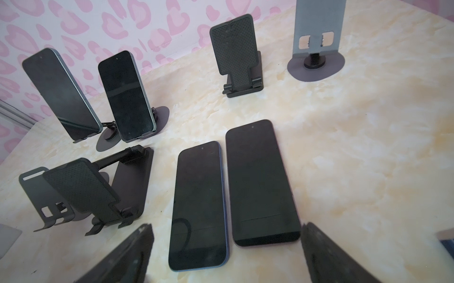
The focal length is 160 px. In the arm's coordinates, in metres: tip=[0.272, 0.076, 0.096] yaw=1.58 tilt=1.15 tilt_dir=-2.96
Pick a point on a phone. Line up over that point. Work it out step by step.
Phone: pixel (199, 242)
Where the gripper would land: (254, 247)
Offset right in the image: about -0.060 m
Offset up in the image: about 0.007 m
Image right, in the arm's axes = (cos(yaw), sin(yaw)) = (cos(1.58), sin(1.58)) = (-0.009, 1.000)
Image up, in the arm's axes = (-sin(yaw), cos(yaw)) = (-1.000, -0.009)
Move = offset right * image right + offset up * image up = -0.060 * (-0.009, 1.000) + 0.007 * (-1.000, -0.009) = (-0.006, -0.060) m
Target = tip + move = (0.272, 0.076) + (-0.006, -0.060) = (0.266, 0.016) m
Distance to move = sqrt((-0.006)^2 + (-0.060)^2) = 0.060 m
Lined up already (within 0.02 m)? 0.060 >= 0.02, so no
